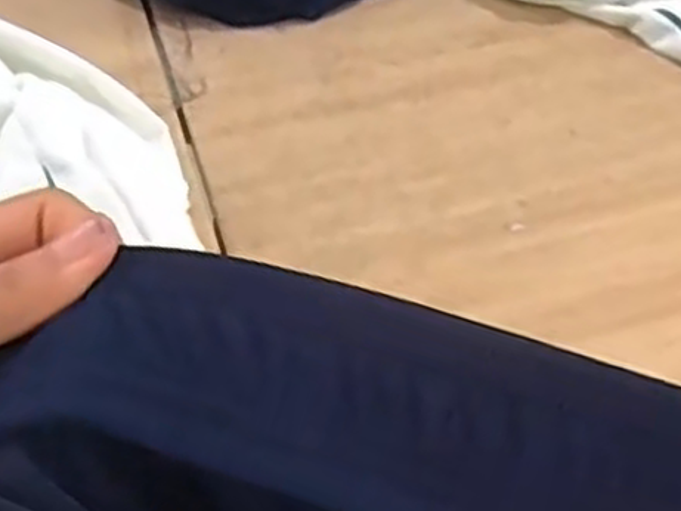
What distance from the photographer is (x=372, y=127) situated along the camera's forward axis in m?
0.853

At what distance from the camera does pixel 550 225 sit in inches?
28.88

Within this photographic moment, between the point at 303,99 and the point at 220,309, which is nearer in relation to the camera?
the point at 220,309

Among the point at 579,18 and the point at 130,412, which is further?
the point at 579,18

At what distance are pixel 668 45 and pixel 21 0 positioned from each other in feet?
2.130

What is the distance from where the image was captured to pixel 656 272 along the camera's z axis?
684mm

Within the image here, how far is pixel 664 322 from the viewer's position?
25.65 inches

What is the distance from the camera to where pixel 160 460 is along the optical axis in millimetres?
226

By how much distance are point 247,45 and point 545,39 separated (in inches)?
11.03

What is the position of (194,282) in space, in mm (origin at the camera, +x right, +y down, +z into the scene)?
(-33, 6, 235)

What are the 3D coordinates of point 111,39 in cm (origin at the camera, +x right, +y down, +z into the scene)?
(-22.1, -20.9, 99.7)

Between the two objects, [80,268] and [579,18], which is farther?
[579,18]

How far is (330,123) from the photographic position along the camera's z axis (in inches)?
33.96

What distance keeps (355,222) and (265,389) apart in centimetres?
53.6

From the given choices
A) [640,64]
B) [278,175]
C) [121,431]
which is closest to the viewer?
[121,431]

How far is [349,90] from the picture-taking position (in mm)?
894

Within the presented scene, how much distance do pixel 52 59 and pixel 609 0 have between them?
0.554 meters

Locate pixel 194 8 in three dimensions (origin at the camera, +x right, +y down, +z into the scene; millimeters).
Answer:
(-145, -245, 1018)

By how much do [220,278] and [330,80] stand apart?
0.693 meters

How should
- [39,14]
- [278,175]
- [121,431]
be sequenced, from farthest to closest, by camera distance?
[39,14] → [278,175] → [121,431]

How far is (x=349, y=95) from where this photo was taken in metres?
0.889

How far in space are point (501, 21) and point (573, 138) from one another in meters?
0.203

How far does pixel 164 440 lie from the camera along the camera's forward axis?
225 mm
